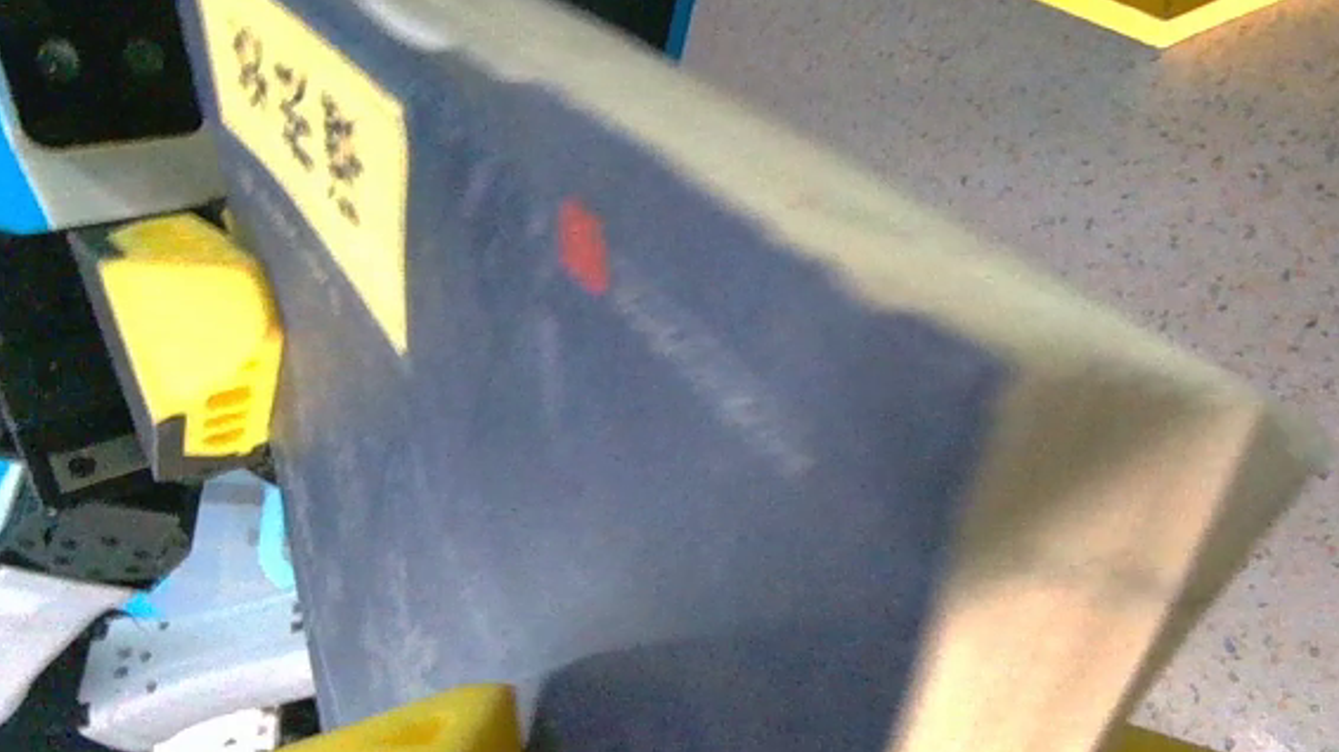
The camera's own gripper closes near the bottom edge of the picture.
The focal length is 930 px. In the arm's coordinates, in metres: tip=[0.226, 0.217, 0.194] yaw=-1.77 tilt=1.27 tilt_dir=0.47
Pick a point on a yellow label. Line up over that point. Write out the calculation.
Yellow label: at (301, 105)
Going straight down, the gripper lands at: (726, 729)
Error right in the image: about -0.025 m
Error up in the image: about 0.079 m
Image right, in the arm's axes = (cos(yaw), sin(yaw)) = (cos(-1.77), sin(-1.77)) = (-0.198, -0.980)
Image up, in the arm's axes = (-sin(yaw), cos(yaw)) = (0.980, -0.198)
Move = error right * image right + error up * image up = -0.025 * (-0.198, -0.980) + 0.079 * (0.980, -0.198) = (0.082, 0.009) m
New position = tip + move = (0.226, 0.217) + (0.082, 0.009) = (0.308, 0.226) m
Distance to move = sqrt(0.082^2 + 0.009^2) = 0.082 m
Lined up before the move (within 0.02 m)? 0.082 >= 0.02, so no
